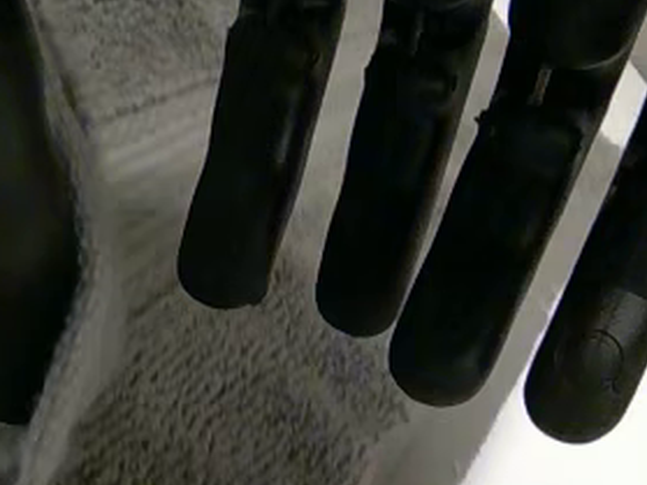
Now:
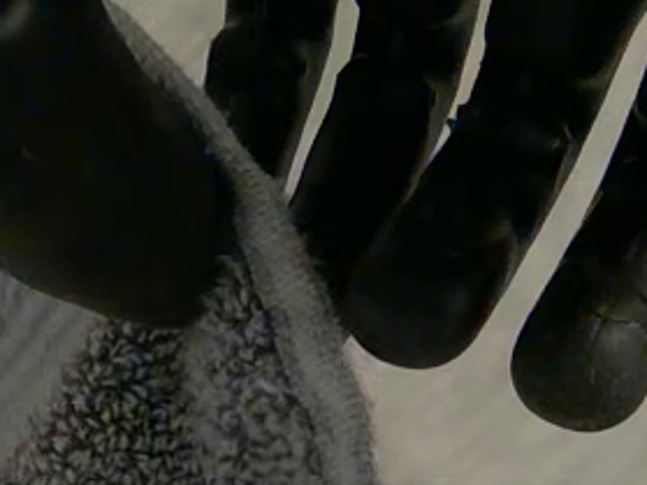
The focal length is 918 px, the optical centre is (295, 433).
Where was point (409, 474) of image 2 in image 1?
out of view
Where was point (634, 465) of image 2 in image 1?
out of view
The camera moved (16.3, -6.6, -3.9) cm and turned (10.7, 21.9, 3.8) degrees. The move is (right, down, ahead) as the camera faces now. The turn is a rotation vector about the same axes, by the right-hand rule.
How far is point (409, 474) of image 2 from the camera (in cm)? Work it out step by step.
In image 1: out of view, so can't triangulate
Estimated depth: about 62.3 cm
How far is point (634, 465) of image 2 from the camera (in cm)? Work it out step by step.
In image 1: out of view, so can't triangulate
Estimated depth: about 57.9 cm
